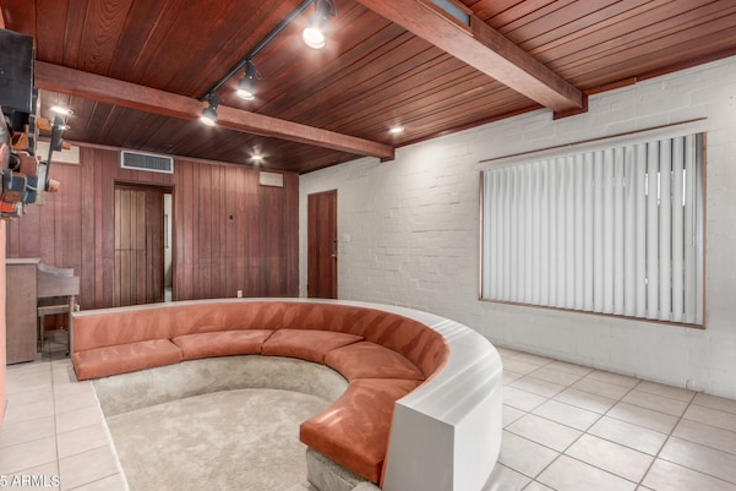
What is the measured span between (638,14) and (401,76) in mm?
1627

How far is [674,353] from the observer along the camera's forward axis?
2989 millimetres

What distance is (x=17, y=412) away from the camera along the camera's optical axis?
230cm

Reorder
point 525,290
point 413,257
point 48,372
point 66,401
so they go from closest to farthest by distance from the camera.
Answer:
point 66,401 < point 48,372 < point 525,290 < point 413,257

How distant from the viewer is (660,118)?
3030 millimetres

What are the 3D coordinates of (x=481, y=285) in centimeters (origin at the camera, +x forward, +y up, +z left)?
(428, -48, -135)

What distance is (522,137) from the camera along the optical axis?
153 inches

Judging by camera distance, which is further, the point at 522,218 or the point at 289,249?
the point at 289,249

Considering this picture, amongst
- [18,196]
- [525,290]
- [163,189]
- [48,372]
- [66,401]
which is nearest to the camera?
[18,196]

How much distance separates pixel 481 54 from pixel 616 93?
171cm

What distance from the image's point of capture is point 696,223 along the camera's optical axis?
2.87m

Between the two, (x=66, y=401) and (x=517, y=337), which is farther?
(x=517, y=337)

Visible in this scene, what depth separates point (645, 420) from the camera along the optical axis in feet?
8.03

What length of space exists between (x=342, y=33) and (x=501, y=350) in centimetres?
347

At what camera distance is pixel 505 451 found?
2.10 meters

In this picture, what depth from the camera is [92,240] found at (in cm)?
506

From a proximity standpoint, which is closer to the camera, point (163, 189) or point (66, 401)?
point (66, 401)

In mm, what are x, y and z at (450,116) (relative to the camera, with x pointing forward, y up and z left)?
(4089, 1466, -932)

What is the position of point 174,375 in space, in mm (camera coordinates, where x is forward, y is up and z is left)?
(3025, -1098, 1639)

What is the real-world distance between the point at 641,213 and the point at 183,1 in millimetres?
3793

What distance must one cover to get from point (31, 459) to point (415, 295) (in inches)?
156

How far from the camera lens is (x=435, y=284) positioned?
186 inches

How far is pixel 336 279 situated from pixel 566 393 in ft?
13.6
